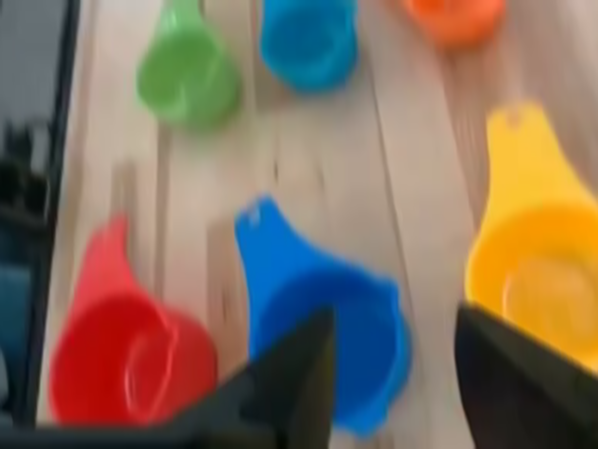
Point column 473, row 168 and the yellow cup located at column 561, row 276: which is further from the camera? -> Point column 473, row 168.
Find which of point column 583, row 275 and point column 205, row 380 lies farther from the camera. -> Point column 205, row 380.
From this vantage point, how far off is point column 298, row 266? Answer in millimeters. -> About 267 millimetres.
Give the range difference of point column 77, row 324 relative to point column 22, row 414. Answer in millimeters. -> About -64 millimetres.
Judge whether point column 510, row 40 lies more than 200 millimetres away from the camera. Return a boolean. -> True
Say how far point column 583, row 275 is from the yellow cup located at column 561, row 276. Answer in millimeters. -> About 10 millimetres.
